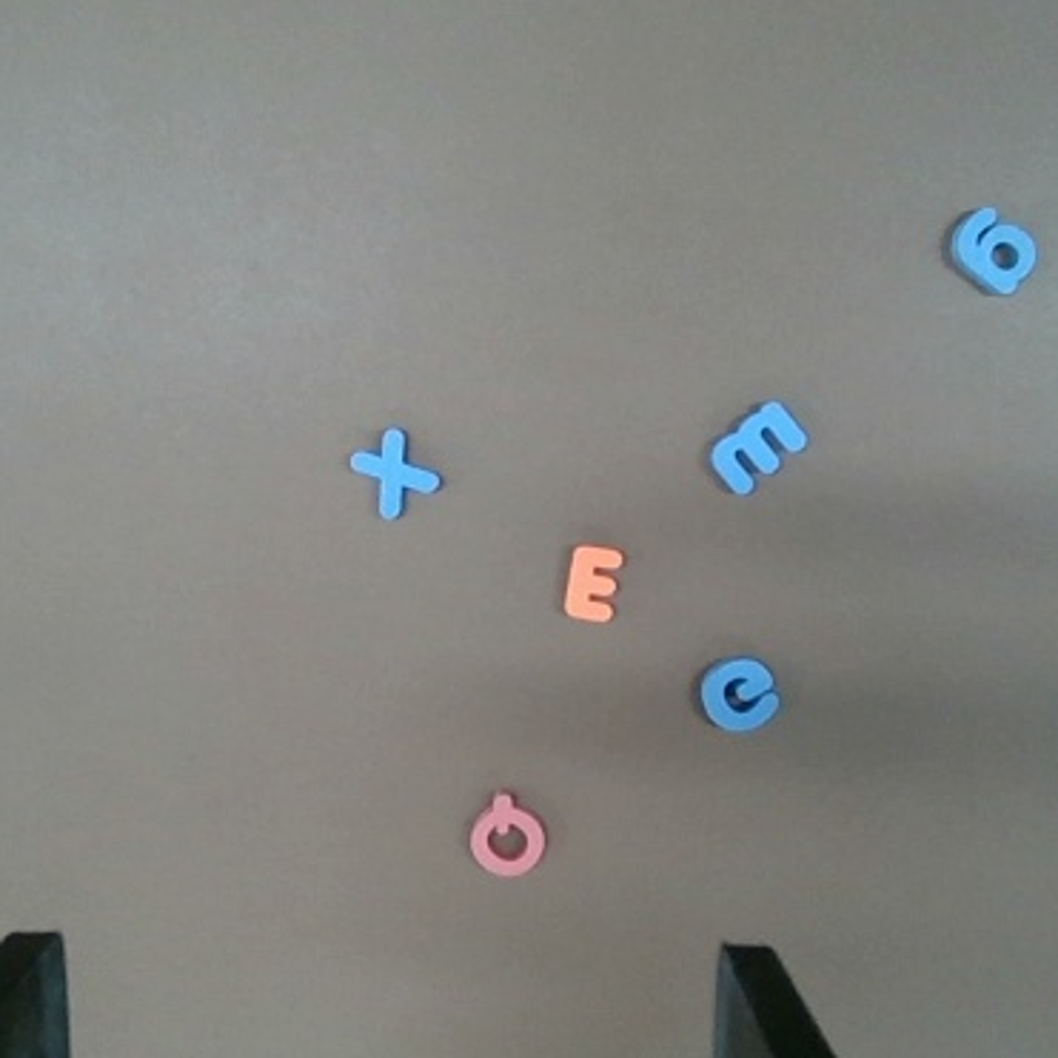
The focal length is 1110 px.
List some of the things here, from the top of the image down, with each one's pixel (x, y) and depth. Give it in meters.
blue letter: [754, 446]; 0.462 m
blue plus sign: [392, 471]; 0.470 m
blue letter: [740, 694]; 0.483 m
pink letter: [503, 817]; 0.498 m

